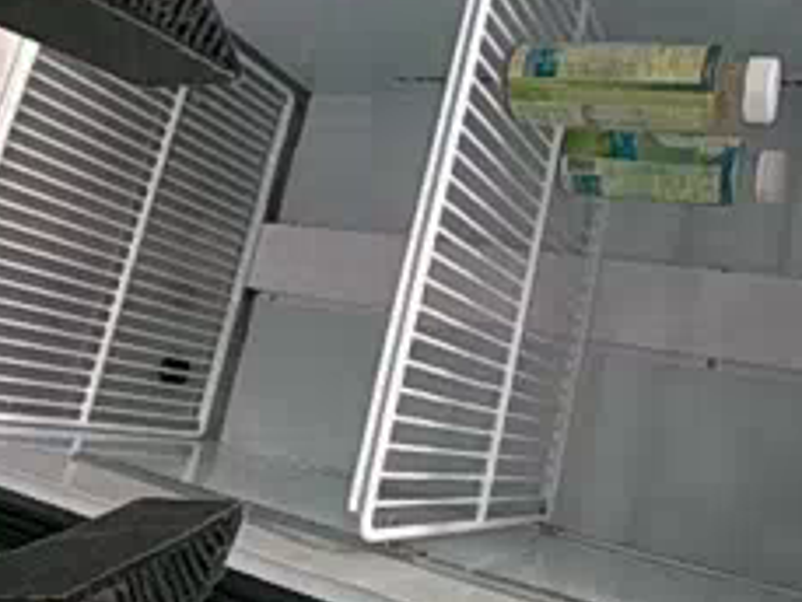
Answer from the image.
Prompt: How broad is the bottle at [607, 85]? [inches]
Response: 2.0 inches wide.

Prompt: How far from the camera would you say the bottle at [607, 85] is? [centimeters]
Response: Looks like 49.3 centimeters.

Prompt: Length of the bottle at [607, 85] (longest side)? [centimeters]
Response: Roughly 17.4 centimeters at its longest.

